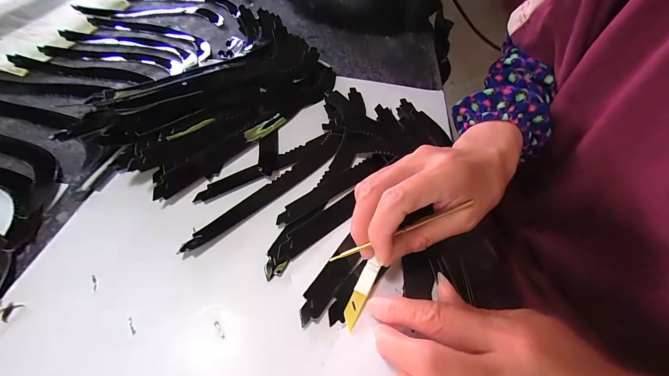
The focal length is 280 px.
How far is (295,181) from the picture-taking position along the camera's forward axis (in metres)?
0.254

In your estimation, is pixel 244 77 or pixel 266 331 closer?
pixel 266 331

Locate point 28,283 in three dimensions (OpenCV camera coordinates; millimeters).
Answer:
(-206, 64, 191)

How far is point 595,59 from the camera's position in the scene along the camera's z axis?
0.210 m

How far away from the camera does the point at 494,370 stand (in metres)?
0.135

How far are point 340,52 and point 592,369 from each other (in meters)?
0.396

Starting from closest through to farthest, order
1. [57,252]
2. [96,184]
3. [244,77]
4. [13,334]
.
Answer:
[13,334]
[57,252]
[96,184]
[244,77]

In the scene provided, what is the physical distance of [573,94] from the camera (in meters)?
0.235

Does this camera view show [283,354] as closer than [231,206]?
Yes

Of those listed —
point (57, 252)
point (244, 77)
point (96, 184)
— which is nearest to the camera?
point (57, 252)

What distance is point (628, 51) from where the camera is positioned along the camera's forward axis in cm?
19.0

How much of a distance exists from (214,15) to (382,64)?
0.281 metres

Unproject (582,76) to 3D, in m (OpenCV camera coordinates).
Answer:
(0.196, -0.088, 0.224)

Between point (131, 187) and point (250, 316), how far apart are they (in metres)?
0.157

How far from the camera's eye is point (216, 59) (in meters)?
0.372

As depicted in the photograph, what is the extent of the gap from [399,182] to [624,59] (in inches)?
7.05

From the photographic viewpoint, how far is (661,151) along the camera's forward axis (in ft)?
0.615

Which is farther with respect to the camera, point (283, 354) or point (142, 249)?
point (142, 249)

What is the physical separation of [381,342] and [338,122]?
0.201m

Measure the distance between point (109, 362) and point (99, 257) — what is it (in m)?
0.074

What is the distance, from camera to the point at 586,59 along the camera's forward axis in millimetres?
216

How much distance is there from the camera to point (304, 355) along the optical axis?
17.5cm

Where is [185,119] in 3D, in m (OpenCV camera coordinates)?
(-0.133, -0.061, 0.254)
